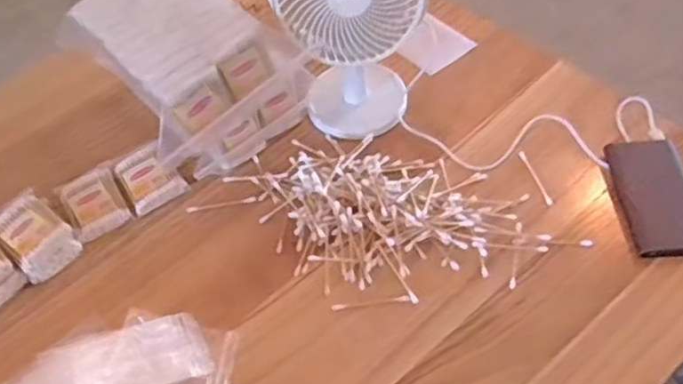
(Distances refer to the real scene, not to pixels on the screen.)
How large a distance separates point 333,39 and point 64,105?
364 mm

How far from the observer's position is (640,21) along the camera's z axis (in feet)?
5.88

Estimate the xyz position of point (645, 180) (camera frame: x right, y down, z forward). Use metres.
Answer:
(0.305, -0.012, 0.657)

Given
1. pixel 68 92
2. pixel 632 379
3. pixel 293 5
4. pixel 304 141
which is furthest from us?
pixel 68 92

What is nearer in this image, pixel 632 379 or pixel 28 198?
pixel 632 379

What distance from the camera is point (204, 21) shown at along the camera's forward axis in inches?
25.14

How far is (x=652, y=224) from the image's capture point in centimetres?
63.3

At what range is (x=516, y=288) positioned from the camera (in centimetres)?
60.9

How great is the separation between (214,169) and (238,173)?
0.03 metres

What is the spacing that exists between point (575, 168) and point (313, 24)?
31.2cm

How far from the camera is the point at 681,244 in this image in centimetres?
61.5

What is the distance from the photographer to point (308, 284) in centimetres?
61.8

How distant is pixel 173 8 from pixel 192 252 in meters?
0.25

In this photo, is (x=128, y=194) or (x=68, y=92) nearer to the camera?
(x=128, y=194)

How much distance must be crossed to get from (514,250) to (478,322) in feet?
0.27

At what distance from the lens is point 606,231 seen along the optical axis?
63.7 cm

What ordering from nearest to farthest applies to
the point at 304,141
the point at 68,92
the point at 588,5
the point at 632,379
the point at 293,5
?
1. the point at 632,379
2. the point at 293,5
3. the point at 304,141
4. the point at 68,92
5. the point at 588,5

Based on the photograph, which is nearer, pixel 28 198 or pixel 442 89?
pixel 28 198

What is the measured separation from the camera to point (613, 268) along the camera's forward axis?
61.7 centimetres

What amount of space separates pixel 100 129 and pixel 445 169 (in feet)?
1.33

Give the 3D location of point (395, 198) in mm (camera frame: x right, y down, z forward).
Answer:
(53, 7, 649)

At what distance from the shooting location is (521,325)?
1.948 ft

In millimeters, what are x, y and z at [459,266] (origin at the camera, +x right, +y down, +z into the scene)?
(113, 71, 624)
